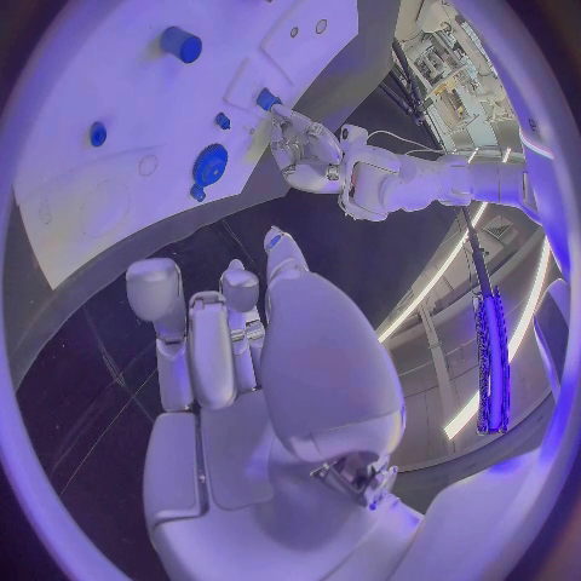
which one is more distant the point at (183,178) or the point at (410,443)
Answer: the point at (410,443)
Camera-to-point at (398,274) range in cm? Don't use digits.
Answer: one hundred seven centimetres
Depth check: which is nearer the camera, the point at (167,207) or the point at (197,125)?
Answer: the point at (197,125)
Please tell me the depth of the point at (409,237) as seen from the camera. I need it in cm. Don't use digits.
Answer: ninety-nine centimetres
